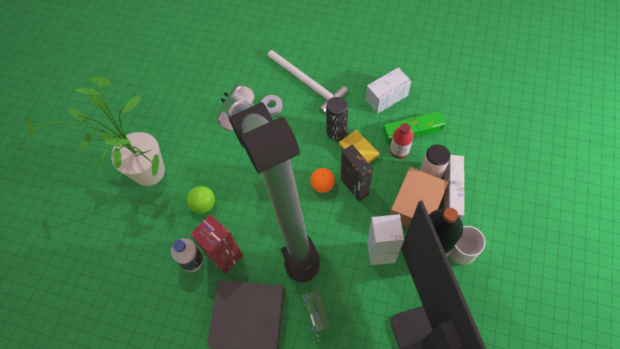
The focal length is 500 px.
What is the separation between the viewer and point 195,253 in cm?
130.9

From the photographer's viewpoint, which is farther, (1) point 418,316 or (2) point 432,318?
(1) point 418,316

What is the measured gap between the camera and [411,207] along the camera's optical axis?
53.26 inches

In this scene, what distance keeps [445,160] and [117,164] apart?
86.3cm

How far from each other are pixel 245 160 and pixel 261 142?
716 mm

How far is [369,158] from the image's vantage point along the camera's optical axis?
1.480 metres

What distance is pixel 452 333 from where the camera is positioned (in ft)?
3.315

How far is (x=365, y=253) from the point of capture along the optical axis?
54.30 inches

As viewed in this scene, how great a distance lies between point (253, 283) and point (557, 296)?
0.797 m

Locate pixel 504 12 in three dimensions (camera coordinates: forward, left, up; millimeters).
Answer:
(1738, -679, 563)

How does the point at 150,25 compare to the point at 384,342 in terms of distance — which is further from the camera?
the point at 150,25

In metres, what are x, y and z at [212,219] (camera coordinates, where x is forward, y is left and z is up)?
(1.236, 0.241, -0.112)

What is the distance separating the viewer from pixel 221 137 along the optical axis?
5.133ft

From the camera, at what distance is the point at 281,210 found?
3.319 feet

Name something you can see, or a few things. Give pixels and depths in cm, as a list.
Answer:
- bottle [187,255]: 128.8 cm
- sponge [360,145]: 150.0 cm
- box [217,244]: 120.8 cm

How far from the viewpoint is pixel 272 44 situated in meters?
1.720

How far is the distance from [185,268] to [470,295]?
0.762 m

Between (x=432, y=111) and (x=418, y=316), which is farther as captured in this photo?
(x=432, y=111)
